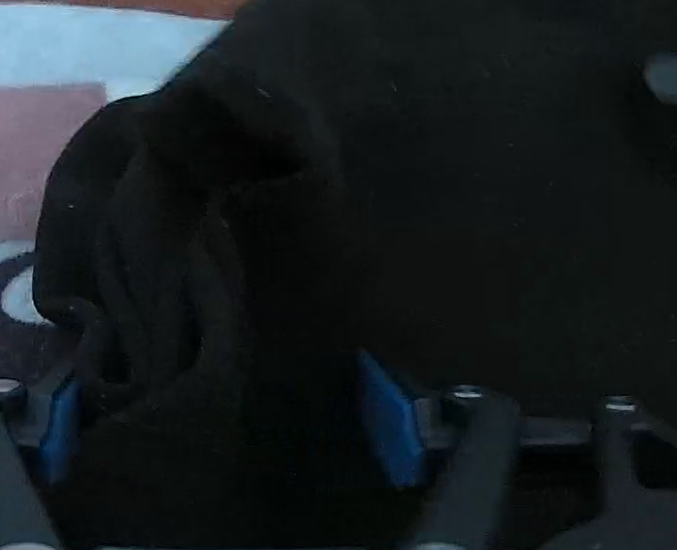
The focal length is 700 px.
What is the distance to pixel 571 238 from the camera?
19.5cm

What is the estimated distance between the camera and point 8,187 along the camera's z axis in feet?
0.557

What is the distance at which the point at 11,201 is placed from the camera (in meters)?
0.168

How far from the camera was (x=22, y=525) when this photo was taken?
6.6 centimetres

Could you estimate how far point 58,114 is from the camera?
18.4cm

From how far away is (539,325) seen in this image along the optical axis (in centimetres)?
18.1

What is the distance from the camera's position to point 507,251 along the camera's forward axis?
18.6cm

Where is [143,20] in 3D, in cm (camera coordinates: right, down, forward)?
(-6.2, -8.3, 21.1)

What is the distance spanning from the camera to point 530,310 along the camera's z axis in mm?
182

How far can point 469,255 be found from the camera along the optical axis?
181 millimetres
